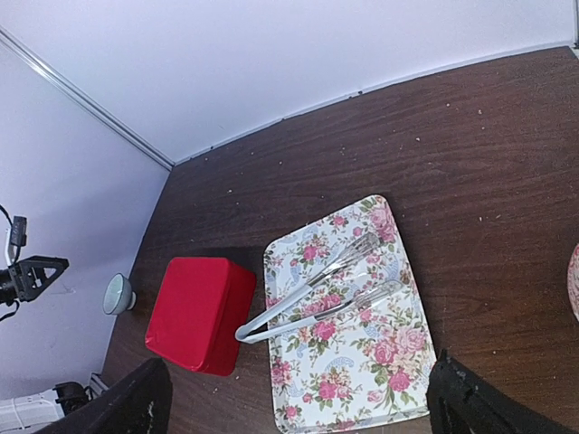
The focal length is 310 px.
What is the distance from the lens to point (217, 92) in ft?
2.288

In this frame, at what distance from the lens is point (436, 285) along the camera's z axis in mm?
329

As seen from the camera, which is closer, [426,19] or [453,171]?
[453,171]

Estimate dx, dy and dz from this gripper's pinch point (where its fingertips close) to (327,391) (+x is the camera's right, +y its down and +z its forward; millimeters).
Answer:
(39, 163, 242)

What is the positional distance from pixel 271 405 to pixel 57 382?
0.685 meters

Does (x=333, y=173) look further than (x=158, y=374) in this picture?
Yes

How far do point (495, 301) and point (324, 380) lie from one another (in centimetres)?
22.5

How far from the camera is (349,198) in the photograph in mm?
472

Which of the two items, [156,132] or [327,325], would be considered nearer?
[327,325]

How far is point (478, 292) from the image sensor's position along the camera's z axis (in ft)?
0.968

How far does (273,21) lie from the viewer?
1.673 feet

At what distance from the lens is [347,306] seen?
0.375 metres

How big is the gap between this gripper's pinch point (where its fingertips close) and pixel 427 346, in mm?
266

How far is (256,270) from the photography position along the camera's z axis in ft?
1.673

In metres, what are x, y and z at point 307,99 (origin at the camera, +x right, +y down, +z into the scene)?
(0.030, -0.262, 0.668)

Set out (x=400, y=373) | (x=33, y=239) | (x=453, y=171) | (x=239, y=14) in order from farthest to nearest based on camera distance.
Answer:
(x=33, y=239) → (x=239, y=14) → (x=453, y=171) → (x=400, y=373)

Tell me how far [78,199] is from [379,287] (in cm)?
82.1

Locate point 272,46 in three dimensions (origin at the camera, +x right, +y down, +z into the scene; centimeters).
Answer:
(-4.3, -34.4, 56.2)

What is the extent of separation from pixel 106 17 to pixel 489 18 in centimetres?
80.2

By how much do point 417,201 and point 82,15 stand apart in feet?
2.712

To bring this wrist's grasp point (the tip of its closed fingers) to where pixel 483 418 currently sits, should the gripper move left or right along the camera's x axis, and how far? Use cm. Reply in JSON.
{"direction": "right", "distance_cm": 4.7}

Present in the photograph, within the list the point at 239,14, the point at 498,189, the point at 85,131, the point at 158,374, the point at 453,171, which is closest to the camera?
the point at 158,374

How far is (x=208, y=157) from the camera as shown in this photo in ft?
2.726

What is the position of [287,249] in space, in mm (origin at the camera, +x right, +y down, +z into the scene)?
(-11, 55, 490)

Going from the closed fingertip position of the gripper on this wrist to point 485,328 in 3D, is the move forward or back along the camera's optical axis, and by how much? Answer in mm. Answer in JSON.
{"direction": "forward", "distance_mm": 179}

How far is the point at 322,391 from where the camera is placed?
13.29 inches

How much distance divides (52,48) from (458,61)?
40.09 inches
